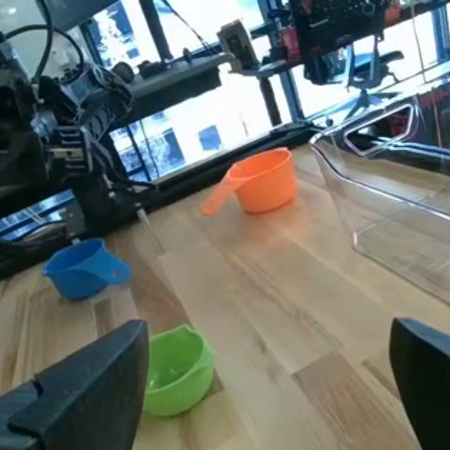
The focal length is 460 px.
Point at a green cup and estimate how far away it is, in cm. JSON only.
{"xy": [182, 356], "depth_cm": 36.0}
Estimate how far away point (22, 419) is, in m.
0.061
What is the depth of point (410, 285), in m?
0.369
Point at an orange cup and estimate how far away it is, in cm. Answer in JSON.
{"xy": [260, 177], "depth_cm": 56.1}
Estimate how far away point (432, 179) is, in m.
0.512
